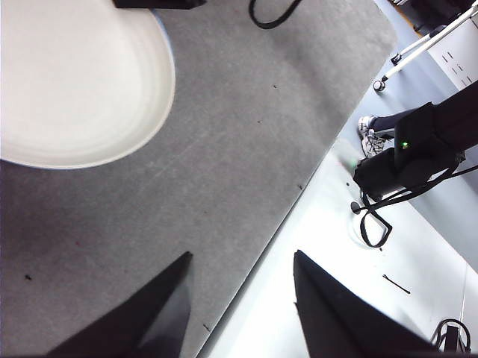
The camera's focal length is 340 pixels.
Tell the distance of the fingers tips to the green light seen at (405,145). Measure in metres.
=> 0.425
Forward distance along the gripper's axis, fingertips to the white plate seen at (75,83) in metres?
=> 0.199
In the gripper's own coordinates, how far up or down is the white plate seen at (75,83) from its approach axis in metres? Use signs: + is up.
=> +0.046
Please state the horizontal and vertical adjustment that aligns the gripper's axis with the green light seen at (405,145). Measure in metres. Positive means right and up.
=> +0.223, -0.052
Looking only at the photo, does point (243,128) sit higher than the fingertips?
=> yes
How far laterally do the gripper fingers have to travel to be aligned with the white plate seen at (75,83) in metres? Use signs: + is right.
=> -0.146
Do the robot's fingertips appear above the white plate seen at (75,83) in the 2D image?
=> no
